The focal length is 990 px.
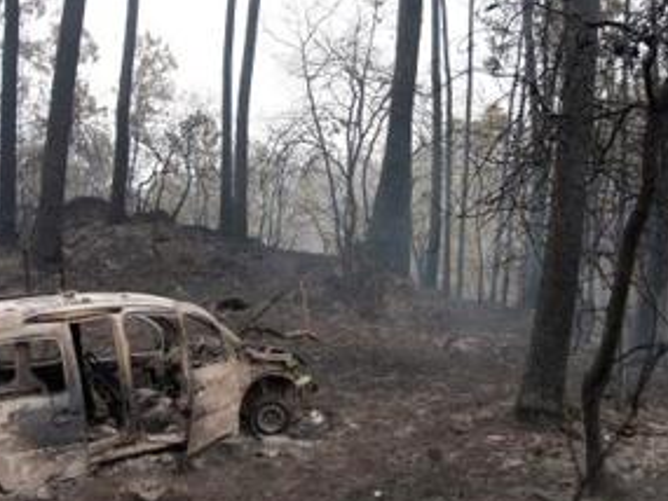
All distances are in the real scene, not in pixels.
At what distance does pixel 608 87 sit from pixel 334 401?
22.2 feet

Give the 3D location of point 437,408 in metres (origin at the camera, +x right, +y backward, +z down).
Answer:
(1.14, -10.78, 1.73)

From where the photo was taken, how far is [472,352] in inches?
579

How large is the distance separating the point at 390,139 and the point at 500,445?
9.71 metres

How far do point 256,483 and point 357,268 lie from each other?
905cm

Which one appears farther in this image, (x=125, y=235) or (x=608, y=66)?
(x=125, y=235)

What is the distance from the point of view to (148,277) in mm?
17199

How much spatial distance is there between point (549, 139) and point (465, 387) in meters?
8.05

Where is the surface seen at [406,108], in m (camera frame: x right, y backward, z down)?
(1.32, -17.73, -2.56)

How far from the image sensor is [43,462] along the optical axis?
8.04 metres

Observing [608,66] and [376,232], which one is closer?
[608,66]

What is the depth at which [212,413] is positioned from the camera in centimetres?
895

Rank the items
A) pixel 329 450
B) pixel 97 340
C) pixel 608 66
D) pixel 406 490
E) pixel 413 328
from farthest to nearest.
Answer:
1. pixel 413 328
2. pixel 97 340
3. pixel 329 450
4. pixel 406 490
5. pixel 608 66

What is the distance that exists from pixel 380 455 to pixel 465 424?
1203 mm

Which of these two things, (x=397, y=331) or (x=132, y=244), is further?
(x=132, y=244)

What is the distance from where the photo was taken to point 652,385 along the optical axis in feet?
43.1

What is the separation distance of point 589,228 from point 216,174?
67.6 ft

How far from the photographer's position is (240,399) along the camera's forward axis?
9.23 metres

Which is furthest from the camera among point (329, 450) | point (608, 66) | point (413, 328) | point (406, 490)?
point (413, 328)

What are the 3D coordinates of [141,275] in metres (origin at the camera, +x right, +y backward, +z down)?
(-3.30, -17.25, 0.42)

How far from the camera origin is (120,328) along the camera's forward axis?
833 cm

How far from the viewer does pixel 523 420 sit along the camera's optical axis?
9.40 meters

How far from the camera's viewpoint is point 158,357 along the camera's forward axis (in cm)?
945
